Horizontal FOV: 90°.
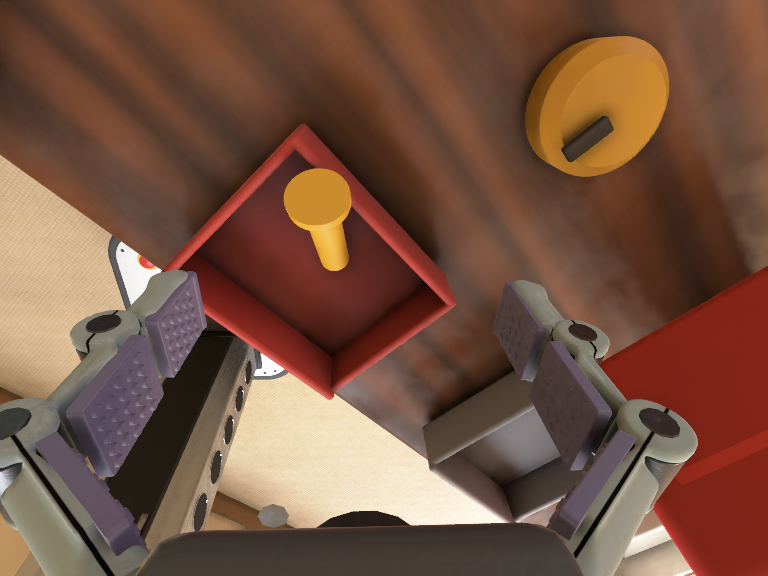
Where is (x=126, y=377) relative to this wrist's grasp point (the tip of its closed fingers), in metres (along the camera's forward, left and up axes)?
(-0.047, 0.051, -0.016)

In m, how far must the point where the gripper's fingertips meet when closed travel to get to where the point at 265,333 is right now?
0.104

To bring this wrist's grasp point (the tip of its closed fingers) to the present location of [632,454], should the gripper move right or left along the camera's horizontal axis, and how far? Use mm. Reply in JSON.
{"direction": "right", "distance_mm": 61}

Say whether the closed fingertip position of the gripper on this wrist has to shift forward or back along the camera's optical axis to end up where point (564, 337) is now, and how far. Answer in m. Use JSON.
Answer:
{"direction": "back", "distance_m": 0.030}

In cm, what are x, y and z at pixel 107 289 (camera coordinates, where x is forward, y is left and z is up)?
(119.7, 85.8, -0.5)

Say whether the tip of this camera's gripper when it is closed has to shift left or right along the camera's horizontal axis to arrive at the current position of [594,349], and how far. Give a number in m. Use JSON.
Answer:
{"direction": "right", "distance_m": 0.068}

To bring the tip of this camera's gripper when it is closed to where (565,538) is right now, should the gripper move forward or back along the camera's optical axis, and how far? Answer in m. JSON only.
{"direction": "back", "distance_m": 0.071}

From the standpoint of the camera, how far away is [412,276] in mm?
237

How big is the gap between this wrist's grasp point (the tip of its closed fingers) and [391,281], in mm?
100

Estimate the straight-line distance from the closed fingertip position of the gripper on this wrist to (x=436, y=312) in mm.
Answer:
86

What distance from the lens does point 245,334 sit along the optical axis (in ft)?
0.687

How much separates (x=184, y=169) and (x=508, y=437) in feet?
1.001

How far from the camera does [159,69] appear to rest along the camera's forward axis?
0.181 m

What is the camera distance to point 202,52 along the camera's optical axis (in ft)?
0.587

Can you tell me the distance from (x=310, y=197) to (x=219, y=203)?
3.22 inches

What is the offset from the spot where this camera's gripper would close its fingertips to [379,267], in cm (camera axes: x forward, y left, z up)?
(9.3, -0.8, 1.7)

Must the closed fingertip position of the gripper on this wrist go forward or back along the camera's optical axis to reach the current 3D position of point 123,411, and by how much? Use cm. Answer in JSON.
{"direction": "back", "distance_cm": 4.8}

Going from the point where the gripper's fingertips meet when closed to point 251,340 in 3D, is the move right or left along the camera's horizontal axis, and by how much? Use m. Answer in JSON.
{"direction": "left", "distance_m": 0.062}

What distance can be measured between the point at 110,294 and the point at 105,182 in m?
1.227

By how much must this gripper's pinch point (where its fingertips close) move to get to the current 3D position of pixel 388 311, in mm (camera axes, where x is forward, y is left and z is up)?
(110, -13, -10)
